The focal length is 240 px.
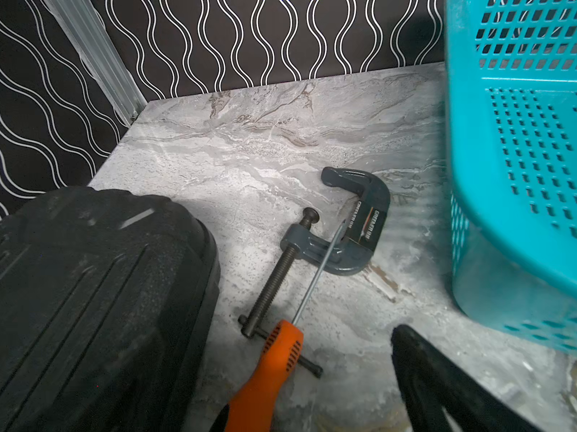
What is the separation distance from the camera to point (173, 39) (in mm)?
362

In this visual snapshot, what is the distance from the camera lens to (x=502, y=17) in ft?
0.855

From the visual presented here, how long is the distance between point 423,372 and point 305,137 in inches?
9.17

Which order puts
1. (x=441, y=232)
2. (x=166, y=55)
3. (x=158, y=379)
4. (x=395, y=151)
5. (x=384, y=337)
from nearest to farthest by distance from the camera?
(x=158, y=379) → (x=384, y=337) → (x=441, y=232) → (x=395, y=151) → (x=166, y=55)

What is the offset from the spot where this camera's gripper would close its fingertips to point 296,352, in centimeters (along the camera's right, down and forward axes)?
(0.8, 2.1, 3.3)

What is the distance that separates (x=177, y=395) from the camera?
11.8 centimetres

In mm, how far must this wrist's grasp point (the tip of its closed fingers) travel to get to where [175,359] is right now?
57

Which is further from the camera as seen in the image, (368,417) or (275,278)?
(275,278)

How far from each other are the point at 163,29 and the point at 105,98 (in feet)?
0.479

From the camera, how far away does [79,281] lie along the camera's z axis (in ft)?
0.405

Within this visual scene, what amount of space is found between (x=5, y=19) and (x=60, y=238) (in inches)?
12.23

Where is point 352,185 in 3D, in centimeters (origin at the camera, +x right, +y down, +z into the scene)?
(5.4, -2.5, 20.7)

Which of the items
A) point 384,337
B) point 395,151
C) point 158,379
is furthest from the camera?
point 395,151

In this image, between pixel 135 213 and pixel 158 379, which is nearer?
pixel 158 379

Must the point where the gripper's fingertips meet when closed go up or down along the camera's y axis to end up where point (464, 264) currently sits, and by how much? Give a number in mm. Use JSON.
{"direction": "up", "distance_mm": 24}

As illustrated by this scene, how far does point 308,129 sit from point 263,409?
24.7 centimetres

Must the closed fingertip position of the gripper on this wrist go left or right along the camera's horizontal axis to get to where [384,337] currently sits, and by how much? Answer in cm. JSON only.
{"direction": "right", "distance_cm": 6.0}

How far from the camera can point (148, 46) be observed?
1.215ft

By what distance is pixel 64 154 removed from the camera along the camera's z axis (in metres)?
0.317

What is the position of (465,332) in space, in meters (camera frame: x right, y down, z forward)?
(0.100, 0.061, 0.144)

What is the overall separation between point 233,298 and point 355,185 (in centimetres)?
12.8

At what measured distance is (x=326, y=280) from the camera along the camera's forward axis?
6.72 inches

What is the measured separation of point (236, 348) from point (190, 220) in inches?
3.11

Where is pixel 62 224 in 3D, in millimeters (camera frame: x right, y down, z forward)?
(-143, 5, 146)

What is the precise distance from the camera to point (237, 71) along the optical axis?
0.395 meters

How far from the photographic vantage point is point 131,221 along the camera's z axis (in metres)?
0.144

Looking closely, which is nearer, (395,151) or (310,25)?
(395,151)
